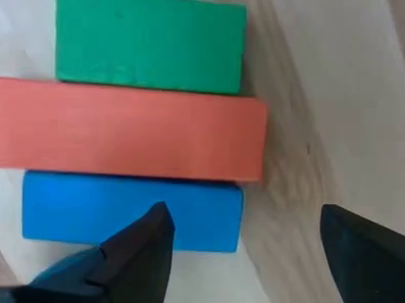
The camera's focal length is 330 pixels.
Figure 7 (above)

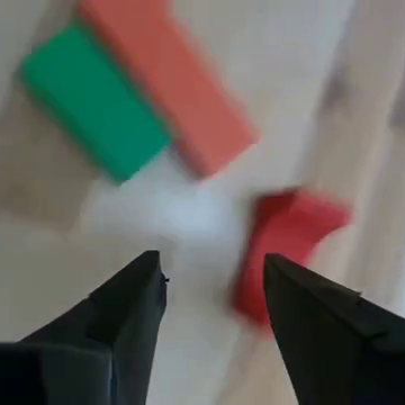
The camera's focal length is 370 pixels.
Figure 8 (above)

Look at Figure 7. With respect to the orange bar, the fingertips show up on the right side of the frame.
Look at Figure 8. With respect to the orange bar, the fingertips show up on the right side of the frame.
